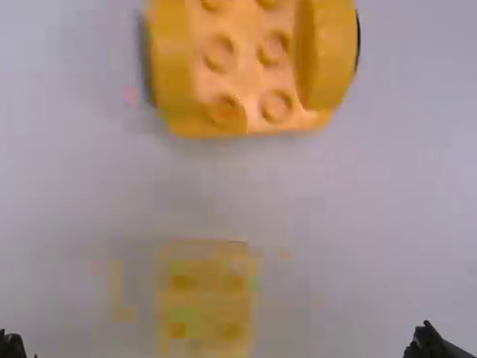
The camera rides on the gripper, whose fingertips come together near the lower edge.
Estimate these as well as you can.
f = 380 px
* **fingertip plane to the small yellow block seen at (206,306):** 28 mm
